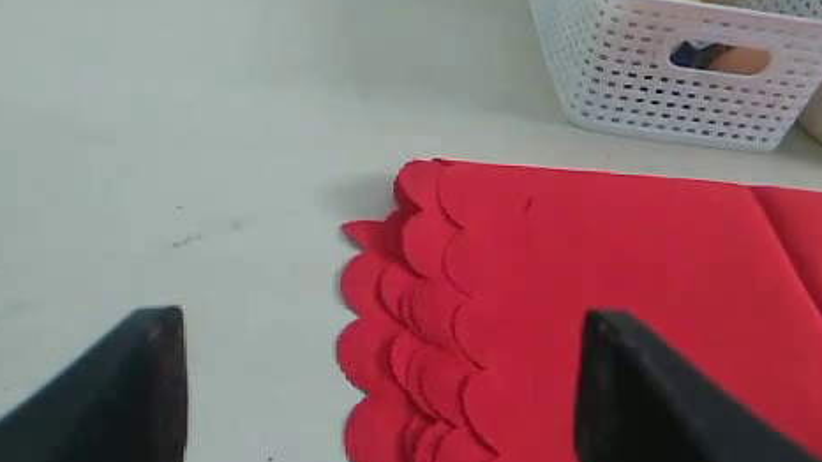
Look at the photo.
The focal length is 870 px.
Operator: Going 0.2 m along the direction the fingers point: short of the red cloth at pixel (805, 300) still? True or false?
Robot: True
Operator: If you want to line up with the red cloth, is it a left or a right move?
Robot: Right!
